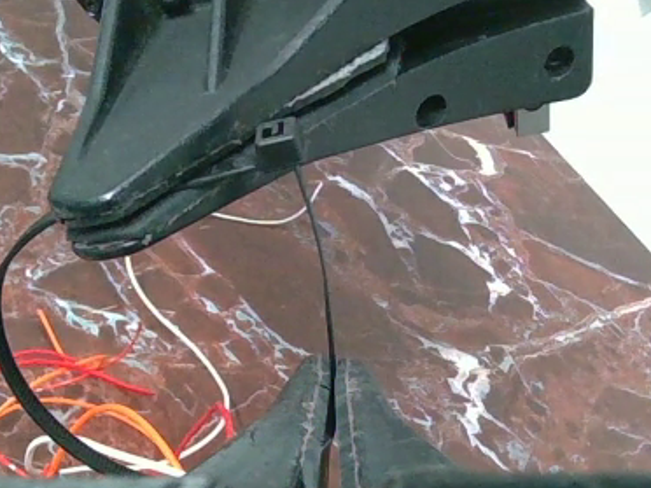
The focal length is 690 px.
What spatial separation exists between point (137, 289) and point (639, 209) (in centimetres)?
50.0

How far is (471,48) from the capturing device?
14.7 cm

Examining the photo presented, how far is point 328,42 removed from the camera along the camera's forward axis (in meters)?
0.128

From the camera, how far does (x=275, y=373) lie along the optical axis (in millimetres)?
357

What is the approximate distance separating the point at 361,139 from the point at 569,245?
0.479 meters

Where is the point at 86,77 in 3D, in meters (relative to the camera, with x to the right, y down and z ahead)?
(-0.173, -0.120, 0.508)

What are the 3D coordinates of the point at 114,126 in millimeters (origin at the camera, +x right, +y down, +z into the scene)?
(-38, -21, 124)

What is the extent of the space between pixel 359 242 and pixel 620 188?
0.343 meters

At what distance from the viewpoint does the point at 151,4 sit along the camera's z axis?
0.157m

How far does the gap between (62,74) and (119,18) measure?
392mm

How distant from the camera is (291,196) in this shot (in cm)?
48.6

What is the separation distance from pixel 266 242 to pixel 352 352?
0.312 feet

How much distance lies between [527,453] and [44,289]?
10.75 inches

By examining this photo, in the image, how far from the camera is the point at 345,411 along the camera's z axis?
10.6 centimetres

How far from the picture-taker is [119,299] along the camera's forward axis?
1.176 feet

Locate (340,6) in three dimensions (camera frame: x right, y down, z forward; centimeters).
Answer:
(0.3, -4.3, 12.8)

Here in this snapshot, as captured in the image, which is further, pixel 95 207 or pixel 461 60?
pixel 461 60

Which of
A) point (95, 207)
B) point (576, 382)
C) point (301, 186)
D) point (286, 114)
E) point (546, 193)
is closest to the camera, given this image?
point (95, 207)

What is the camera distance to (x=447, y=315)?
44.5 cm

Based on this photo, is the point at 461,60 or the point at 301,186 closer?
the point at 461,60

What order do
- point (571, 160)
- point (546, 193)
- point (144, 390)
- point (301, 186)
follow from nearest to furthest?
1. point (144, 390)
2. point (301, 186)
3. point (546, 193)
4. point (571, 160)

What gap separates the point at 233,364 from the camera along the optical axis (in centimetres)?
35.2

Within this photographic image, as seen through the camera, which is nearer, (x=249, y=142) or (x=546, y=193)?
(x=249, y=142)
